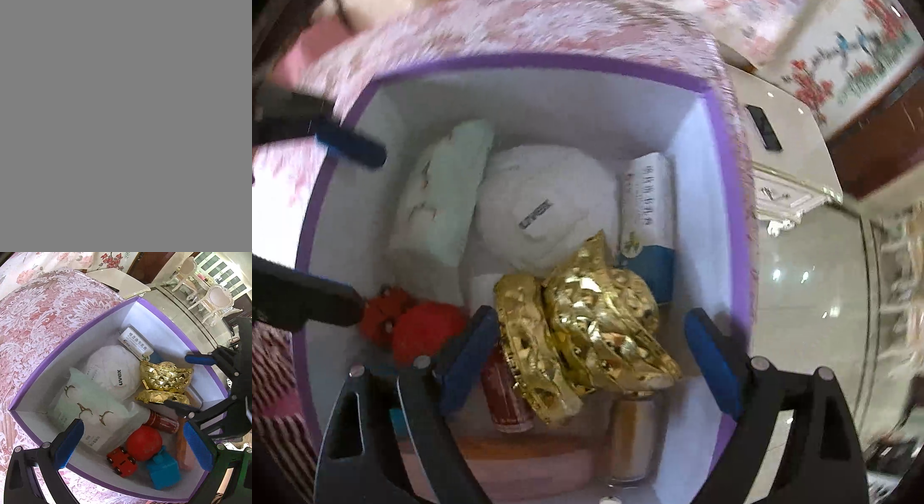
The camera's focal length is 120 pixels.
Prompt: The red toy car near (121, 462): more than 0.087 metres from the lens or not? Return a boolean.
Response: True

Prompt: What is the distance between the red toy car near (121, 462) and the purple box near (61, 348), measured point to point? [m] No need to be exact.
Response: 0.18 metres.

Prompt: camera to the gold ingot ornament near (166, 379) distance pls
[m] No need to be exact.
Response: 0.19 metres.

